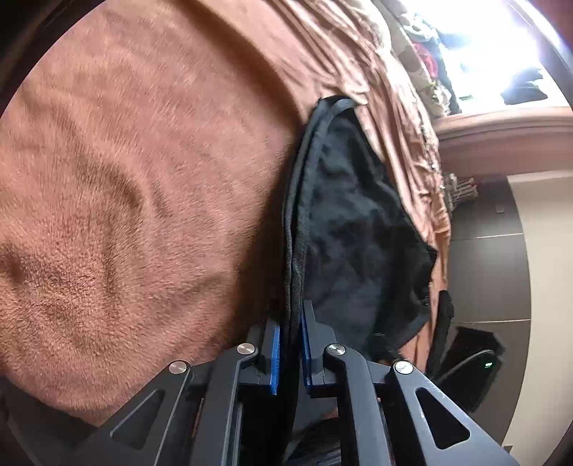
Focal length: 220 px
Seen from the camera, pixel column 351, row 291 lies further off than the bed seen at column 125, row 179 by about twelve centimetres.
Pixel column 296, row 291 is at a depth of eleven centimetres.
In camera coordinates, pixel column 440, row 322 has a depth of fifty-nine centimetres.
The distance between the lens and pixel column 119, row 189 is eight centimetres.
Pixel column 366, row 428 is at a depth of four centimetres.
How much farther pixel column 311, row 134 is than pixel column 148, row 143 from the camera: seven centimetres.
